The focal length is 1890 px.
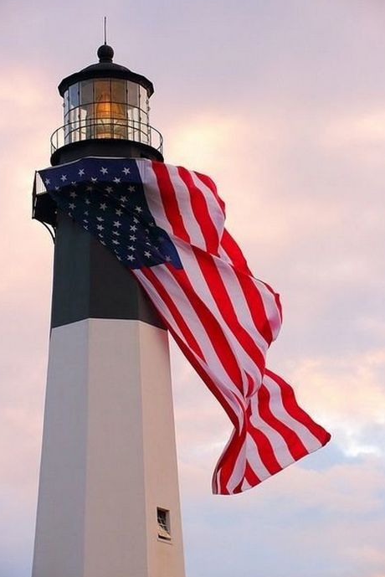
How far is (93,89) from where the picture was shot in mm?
44007

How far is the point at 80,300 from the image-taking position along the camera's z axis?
4178 centimetres

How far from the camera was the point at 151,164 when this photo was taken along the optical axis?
42066 mm

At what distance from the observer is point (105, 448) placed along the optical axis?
133 feet

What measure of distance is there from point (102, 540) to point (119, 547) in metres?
0.38

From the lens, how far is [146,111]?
4441 centimetres

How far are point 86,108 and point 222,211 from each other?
410 cm

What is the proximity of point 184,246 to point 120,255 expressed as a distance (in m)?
1.44

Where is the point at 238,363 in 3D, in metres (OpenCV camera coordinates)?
(1.00, 1.66, 41.59)

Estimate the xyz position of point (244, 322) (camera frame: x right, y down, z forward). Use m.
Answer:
(1.17, 0.76, 42.15)

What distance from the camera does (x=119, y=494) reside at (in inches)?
1581

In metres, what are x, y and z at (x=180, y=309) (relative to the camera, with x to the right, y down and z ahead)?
(-0.27, 0.47, 42.09)

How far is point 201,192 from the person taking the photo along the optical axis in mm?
42502

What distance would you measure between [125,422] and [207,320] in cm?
308

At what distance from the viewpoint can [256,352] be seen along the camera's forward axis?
41841mm

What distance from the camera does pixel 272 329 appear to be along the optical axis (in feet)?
139

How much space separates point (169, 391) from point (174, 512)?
276cm

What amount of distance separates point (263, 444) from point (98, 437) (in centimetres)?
390
